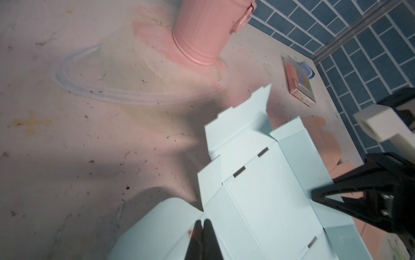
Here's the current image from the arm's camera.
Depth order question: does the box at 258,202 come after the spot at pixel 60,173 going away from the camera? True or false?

True

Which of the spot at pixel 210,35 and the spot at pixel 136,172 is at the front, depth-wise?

spot at pixel 136,172

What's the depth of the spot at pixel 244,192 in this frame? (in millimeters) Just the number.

190

